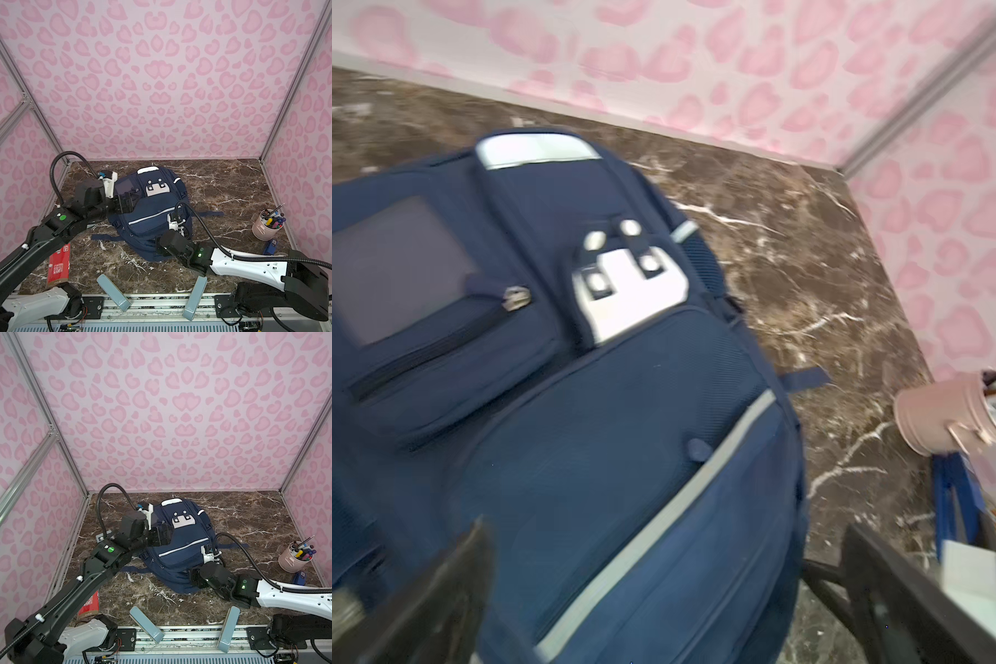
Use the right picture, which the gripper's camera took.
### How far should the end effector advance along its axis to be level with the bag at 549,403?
0.128 m

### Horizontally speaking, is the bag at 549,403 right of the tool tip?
nope

